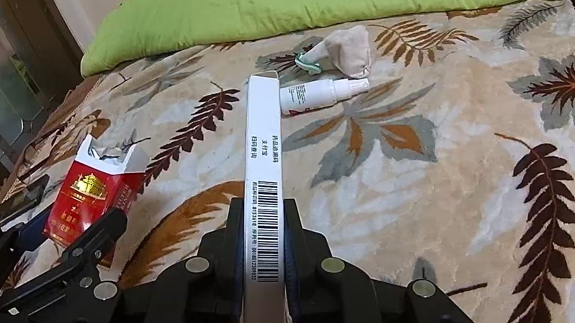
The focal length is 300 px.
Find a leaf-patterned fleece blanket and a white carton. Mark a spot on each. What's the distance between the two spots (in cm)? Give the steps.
Leaf-patterned fleece blanket: pixel (489, 167), depth: about 18.1 cm
White carton: pixel (265, 295), depth: about 8.8 cm
Difference across the image: about 17.9 cm
Depth difference = 18.1 - 8.8 = 9.3 cm
Straight-line distance = sqrt(difference across the image^2 + depth difference^2) = sqrt(17.9^2 + 9.3^2) = 20.2 cm
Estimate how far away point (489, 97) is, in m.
0.233
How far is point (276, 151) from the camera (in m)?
0.106
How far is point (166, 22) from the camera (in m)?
0.587
